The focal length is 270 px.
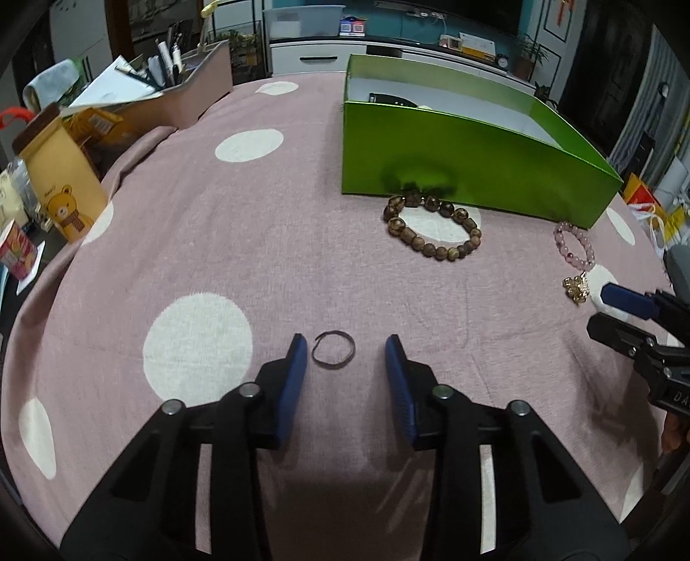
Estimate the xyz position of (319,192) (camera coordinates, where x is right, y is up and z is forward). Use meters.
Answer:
(-0.019, 0.061, 0.193)

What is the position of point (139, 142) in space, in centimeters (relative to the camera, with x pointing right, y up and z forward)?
(-25.7, 16.3, 22.5)

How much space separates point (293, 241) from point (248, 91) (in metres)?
0.36

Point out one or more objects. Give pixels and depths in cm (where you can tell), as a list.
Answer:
- thin wire ring (333, 348)
- worktop (259, 242): 16.4 cm
- green box (453, 160): 15.9 cm

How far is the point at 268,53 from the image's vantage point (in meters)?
1.22

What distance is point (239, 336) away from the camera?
0.13m

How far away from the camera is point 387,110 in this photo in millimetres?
134

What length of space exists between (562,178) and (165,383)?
31.1 cm

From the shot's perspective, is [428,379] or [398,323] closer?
[428,379]

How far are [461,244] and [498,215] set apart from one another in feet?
0.19

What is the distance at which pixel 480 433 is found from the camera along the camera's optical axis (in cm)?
6.4

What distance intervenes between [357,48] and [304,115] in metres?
1.54

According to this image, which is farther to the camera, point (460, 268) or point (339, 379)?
point (460, 268)

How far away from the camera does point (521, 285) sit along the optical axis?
154 mm

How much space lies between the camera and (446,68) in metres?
0.24

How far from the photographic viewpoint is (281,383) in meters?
0.08

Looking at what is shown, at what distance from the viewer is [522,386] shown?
0.12m

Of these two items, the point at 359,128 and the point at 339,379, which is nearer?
the point at 339,379
